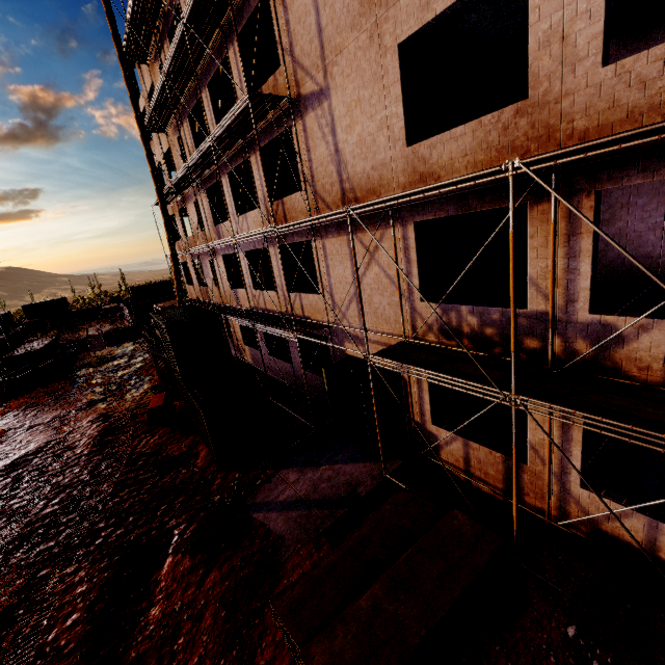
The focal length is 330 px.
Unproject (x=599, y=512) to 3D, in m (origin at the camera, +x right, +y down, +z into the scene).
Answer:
(5.79, 3.91, 7.22)

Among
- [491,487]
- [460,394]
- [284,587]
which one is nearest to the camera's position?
[284,587]

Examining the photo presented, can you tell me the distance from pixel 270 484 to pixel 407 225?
9303 millimetres

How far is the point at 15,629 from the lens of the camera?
794 cm

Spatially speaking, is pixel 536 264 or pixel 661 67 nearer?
pixel 661 67

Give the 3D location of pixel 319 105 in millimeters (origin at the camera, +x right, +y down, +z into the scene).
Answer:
(-409, -7143, 10461)

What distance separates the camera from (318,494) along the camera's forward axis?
34.0 ft

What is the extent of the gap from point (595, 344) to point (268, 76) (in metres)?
16.0

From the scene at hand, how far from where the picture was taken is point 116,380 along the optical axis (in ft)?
83.7

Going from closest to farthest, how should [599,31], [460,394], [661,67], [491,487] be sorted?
[661,67]
[599,31]
[491,487]
[460,394]

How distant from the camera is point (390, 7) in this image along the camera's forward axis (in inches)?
303

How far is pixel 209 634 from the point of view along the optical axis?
7.20m

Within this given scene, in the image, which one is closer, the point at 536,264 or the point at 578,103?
the point at 578,103

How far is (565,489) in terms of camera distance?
25.2 ft

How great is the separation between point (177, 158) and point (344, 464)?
23351 millimetres

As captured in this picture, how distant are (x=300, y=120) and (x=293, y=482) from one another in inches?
484

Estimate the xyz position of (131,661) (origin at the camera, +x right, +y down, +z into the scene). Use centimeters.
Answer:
(-424, 693, 700)

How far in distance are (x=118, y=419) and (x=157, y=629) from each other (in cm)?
1323

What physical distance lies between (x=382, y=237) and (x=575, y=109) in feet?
16.8

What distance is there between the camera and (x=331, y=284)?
12.7 m

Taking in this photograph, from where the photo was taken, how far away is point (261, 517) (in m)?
9.99

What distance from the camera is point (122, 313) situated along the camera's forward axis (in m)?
55.4

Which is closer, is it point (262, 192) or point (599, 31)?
point (599, 31)
